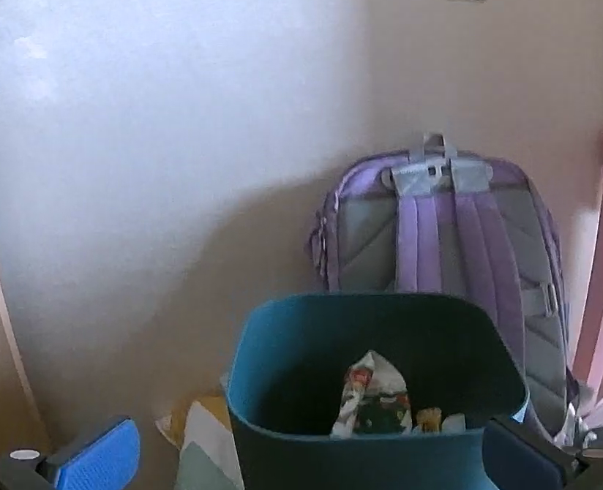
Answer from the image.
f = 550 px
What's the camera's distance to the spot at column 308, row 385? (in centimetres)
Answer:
56.6
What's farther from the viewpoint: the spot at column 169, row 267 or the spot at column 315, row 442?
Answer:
spot at column 169, row 267
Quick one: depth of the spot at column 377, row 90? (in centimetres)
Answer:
74.4
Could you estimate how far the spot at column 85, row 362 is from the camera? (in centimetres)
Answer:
85.1
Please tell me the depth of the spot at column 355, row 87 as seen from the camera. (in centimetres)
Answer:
74.1
